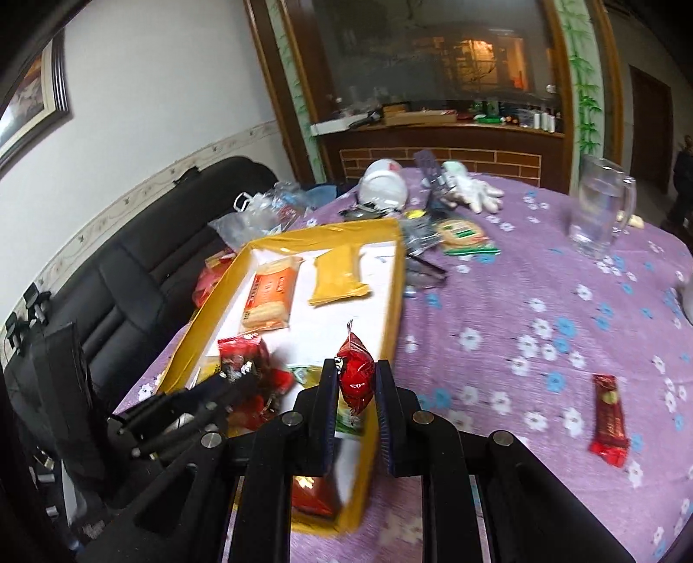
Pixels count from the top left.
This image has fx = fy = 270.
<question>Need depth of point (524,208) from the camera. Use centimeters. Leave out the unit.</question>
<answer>40.2</answer>
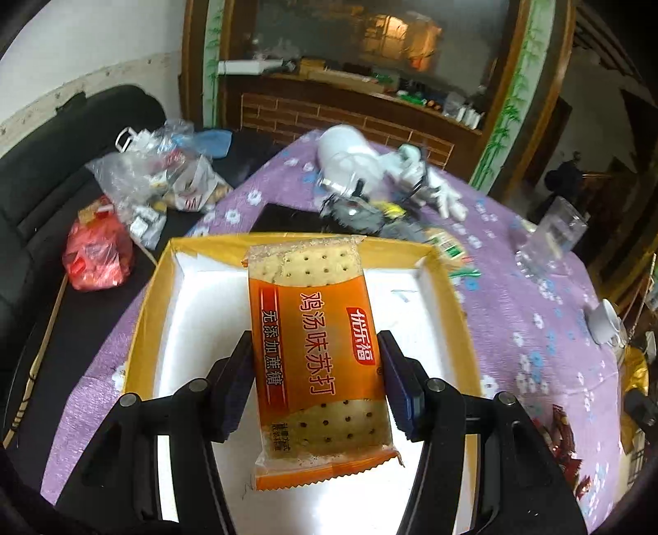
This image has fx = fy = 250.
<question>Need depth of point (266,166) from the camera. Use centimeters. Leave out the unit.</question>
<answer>36.3</answer>
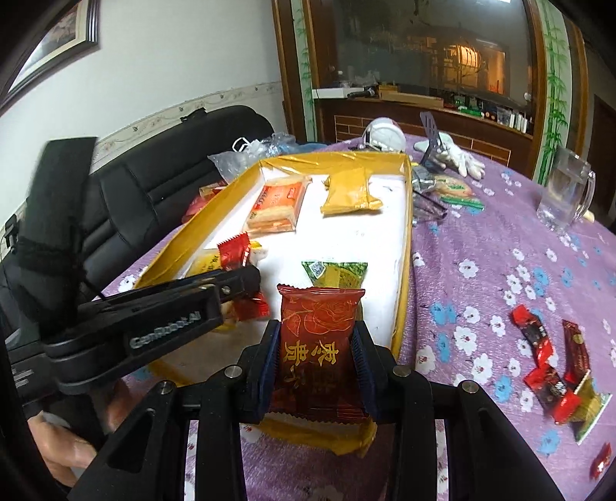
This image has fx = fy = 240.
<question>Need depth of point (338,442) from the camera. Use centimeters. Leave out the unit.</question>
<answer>8.5</answer>
